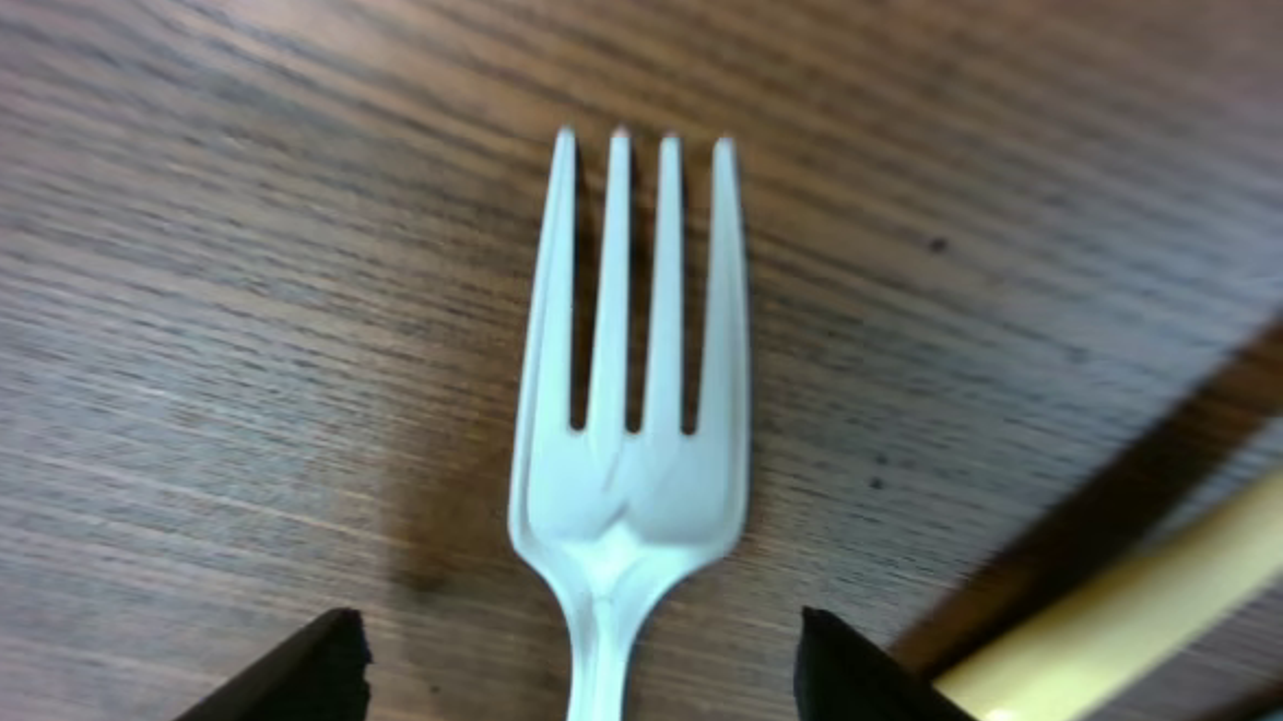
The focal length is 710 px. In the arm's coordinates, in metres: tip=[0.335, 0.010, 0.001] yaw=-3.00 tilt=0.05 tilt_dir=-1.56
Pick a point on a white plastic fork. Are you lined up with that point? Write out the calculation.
White plastic fork: pixel (630, 501)
Where the gripper would land: (577, 598)
Gap right in the picture ≈ 0.007 m
Gap up in the picture ≈ 0.016 m
Picture right, in the arm's axes = (cos(yaw), sin(yaw)) = (cos(-3.00), sin(-3.00)) = (-0.990, -0.141)
Picture up, in the arm's axes = (-sin(yaw), cos(yaw)) = (0.141, -0.990)
Move = gap right · picture right + gap up · picture up = 0.007 · (-0.990, -0.141) + 0.016 · (0.141, -0.990) = (-0.005, -0.017) m
New position = tip + move = (0.335, 0.010) + (-0.005, -0.017) = (0.330, -0.007) m
Distance to move = √((-0.005)² + (-0.017)²) = 0.018 m
Lined up (within 0.02 m)? 0.018 < 0.02, so yes
